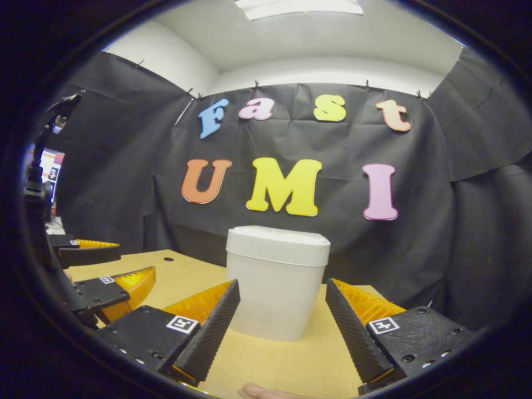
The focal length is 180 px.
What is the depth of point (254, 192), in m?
0.864
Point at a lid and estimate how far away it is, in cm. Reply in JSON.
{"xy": [263, 243], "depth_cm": 29.2}
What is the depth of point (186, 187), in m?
0.928
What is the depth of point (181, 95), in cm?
90.9
